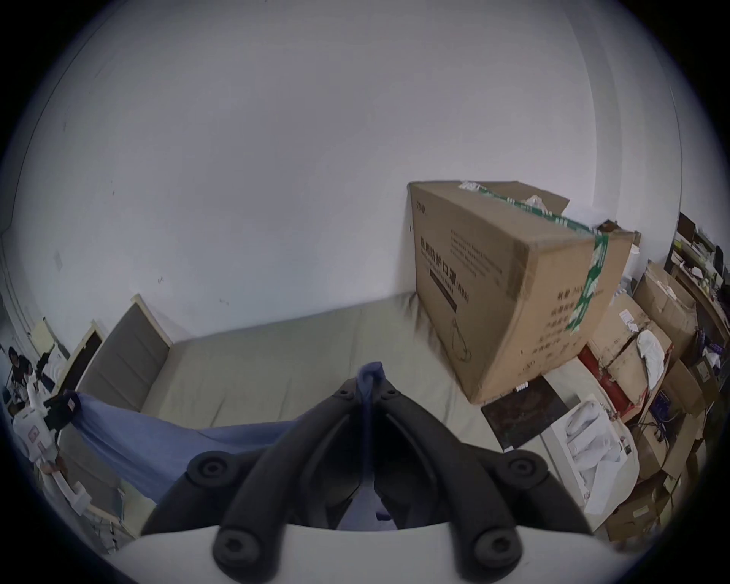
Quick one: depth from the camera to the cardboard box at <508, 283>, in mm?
Approximately 326 millimetres

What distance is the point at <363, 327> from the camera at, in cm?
Approximately 87.7 centimetres

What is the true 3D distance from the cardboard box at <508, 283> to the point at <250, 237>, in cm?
Approximately 86.8 centimetres

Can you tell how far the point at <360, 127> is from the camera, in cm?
Approximately 60.8 centimetres

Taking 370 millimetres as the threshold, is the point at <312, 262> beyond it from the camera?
Yes

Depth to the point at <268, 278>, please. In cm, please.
Approximately 88.7 centimetres

